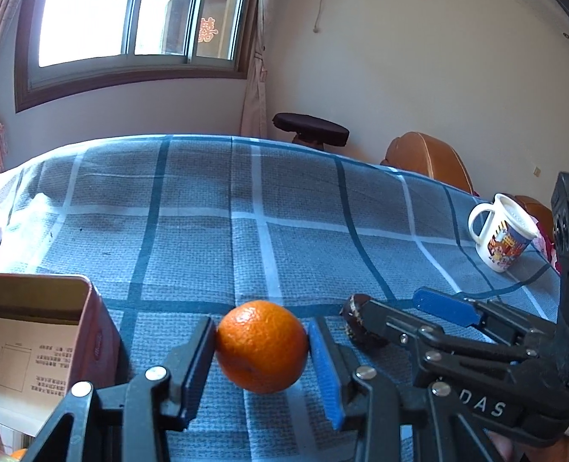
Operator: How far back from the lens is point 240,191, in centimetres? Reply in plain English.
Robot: The z-distance from the camera to point 240,191 is 26 cm.
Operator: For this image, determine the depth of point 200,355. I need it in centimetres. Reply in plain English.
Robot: The estimated depth of point 200,355 from the camera is 8 cm.
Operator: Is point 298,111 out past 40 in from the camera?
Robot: Yes
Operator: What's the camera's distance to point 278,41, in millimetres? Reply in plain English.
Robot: The depth of point 278,41 is 1949 mm.
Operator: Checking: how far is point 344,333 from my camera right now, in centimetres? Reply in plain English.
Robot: The depth of point 344,333 is 17 cm.
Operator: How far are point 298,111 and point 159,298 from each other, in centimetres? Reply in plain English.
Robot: The segment joining point 298,111 and point 159,298 has a length of 241 cm.
